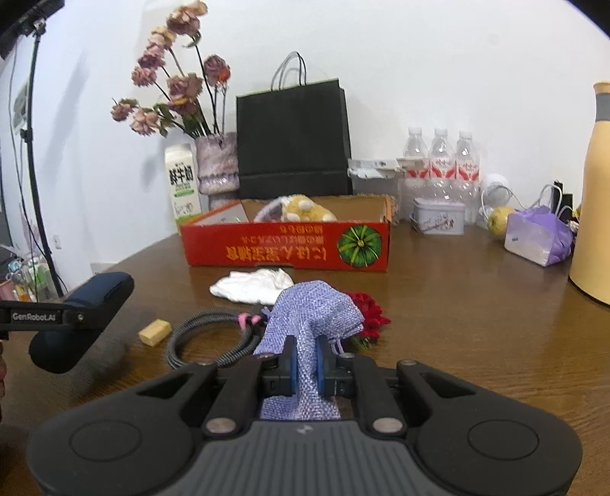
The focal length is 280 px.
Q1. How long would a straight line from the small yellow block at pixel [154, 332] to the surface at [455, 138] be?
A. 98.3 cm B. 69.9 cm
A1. B

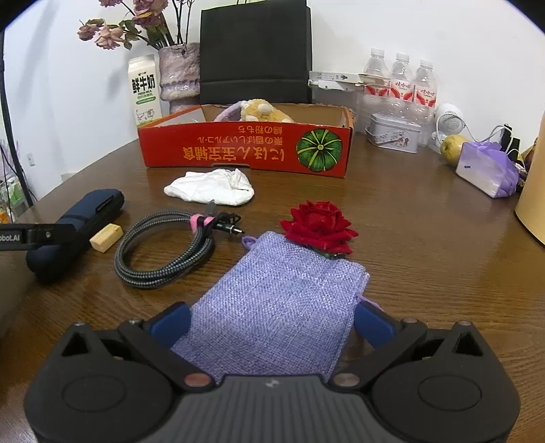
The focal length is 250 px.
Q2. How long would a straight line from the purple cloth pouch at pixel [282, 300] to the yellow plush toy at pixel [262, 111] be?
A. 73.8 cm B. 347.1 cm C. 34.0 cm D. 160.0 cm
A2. C

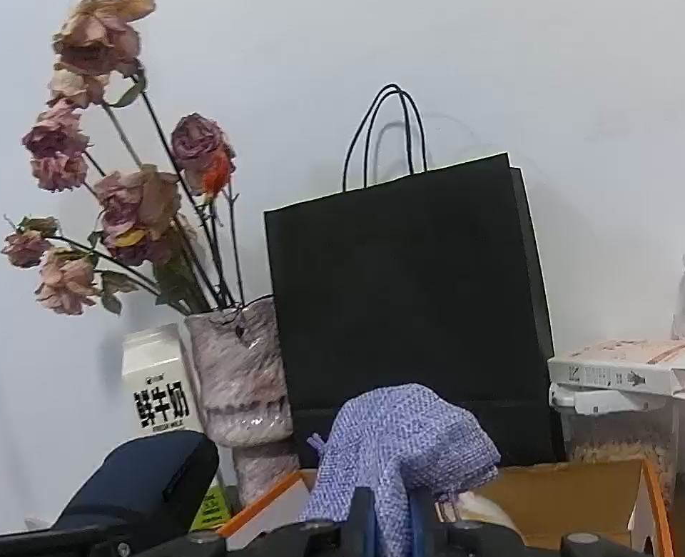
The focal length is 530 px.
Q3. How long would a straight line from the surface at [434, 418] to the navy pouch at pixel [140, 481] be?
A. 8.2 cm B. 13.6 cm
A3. B

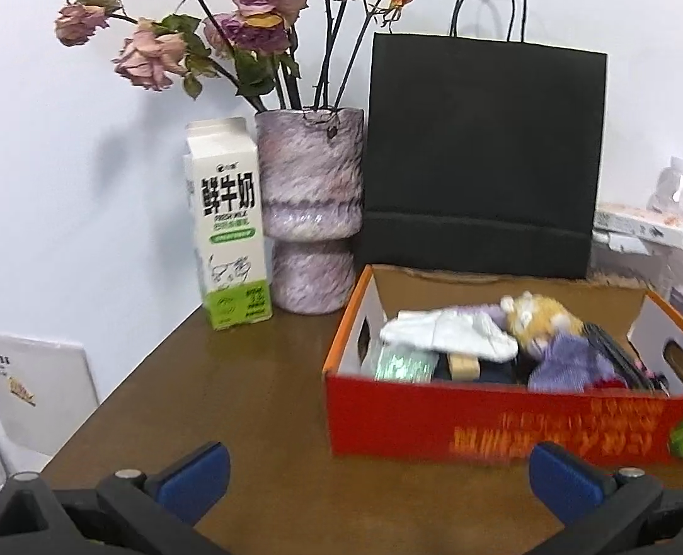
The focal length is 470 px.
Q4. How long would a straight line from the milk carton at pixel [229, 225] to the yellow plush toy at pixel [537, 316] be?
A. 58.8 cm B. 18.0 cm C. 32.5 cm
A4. C

